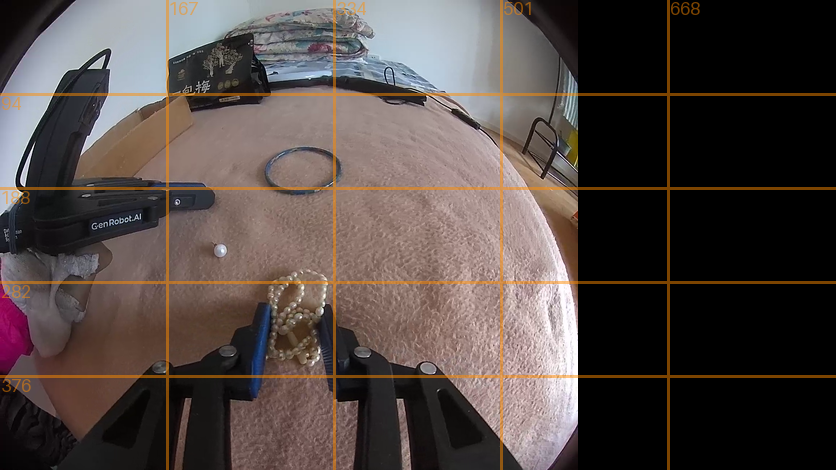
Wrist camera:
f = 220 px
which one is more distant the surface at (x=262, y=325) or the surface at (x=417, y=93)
My answer is the surface at (x=417, y=93).
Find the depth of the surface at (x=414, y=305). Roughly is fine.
Roughly 116 mm.
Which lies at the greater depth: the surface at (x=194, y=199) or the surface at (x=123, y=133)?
The surface at (x=123, y=133) is the farther one.
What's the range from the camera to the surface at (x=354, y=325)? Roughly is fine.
Maybe 115 mm.
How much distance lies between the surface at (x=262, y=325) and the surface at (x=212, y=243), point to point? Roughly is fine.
The distance is about 87 mm.
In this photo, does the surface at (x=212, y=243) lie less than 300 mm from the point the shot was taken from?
Yes.
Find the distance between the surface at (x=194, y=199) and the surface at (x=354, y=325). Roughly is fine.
~150 mm
